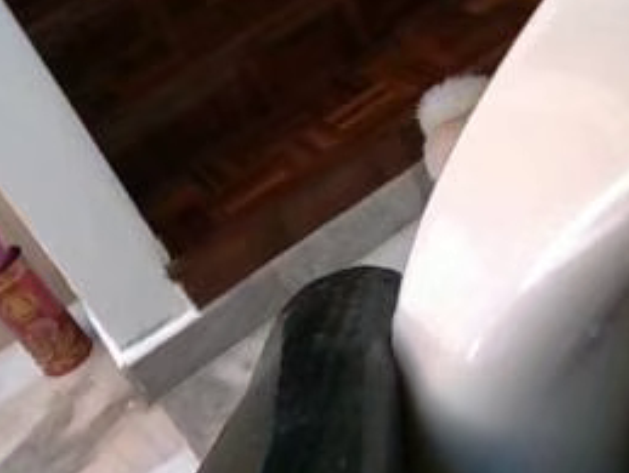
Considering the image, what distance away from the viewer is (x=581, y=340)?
0.207ft

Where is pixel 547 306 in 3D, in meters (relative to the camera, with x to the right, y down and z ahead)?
(0.015, 0.005, 0.063)

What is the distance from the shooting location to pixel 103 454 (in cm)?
142.0

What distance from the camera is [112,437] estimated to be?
56.68 inches

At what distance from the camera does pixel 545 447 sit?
6.7 centimetres

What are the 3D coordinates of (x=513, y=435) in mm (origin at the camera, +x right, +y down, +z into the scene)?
(14, 14, 67)

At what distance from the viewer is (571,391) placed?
65 mm

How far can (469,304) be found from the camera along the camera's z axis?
6.8 centimetres

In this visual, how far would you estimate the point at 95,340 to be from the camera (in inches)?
65.09

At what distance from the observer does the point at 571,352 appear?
6.3 cm

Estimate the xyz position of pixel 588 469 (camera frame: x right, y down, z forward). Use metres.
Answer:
(0.019, 0.016, 0.068)

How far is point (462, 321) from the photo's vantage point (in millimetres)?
68
